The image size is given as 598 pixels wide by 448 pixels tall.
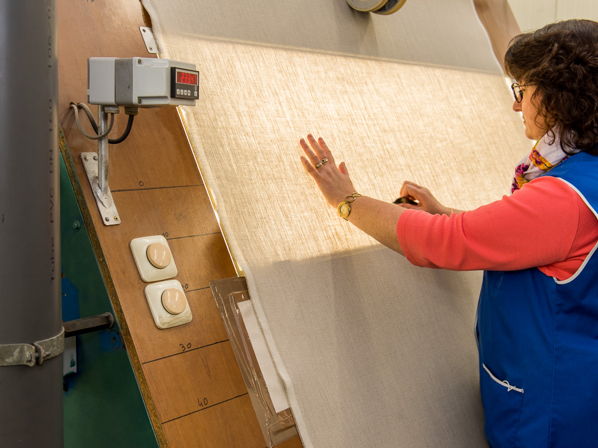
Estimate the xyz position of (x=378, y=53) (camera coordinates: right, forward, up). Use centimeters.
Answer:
(23, 153, 48)

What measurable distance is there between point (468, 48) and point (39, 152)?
4.98 ft

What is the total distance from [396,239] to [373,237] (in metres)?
0.06

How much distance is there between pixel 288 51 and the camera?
4.30 feet

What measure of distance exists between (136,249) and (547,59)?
0.88 meters

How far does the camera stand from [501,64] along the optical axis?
6.36 feet

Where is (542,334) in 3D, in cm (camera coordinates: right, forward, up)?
(48, 106, -22)

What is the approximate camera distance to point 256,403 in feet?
3.42

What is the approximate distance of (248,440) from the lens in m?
1.02

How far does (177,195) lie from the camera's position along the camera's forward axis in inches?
42.6

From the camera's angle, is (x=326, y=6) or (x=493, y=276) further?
(x=326, y=6)

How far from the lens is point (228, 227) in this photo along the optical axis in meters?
1.07

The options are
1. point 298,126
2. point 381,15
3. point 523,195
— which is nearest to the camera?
point 523,195

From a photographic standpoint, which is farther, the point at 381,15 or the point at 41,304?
the point at 381,15

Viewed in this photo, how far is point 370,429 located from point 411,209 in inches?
18.6

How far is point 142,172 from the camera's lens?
1.05m

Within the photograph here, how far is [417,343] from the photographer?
1269 millimetres

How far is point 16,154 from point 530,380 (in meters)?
1.01

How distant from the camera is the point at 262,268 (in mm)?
1084

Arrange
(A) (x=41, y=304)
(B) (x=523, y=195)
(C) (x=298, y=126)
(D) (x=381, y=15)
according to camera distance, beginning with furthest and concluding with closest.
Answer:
(D) (x=381, y=15) → (C) (x=298, y=126) → (B) (x=523, y=195) → (A) (x=41, y=304)

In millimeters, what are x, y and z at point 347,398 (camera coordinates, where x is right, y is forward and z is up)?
(100, 1104, -359)

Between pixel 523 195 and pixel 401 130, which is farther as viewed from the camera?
pixel 401 130

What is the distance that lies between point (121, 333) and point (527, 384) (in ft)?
2.63
